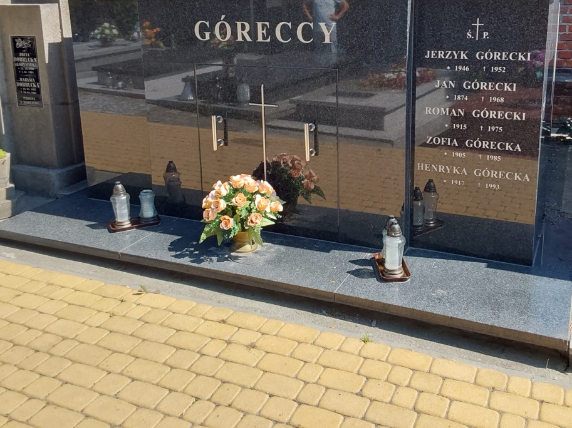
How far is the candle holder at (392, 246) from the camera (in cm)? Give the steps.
Edge pixels: (388, 219), (396, 282)
Actual span ≈ 31.1 cm
Span in the image = sqrt((396 - 388)^2 + (282 - 219)^2) = 64 px
Focal length ≈ 610 px
Depth = focal length * actual span / span in the image = 610 * 31.1 / 64 = 296.4 cm
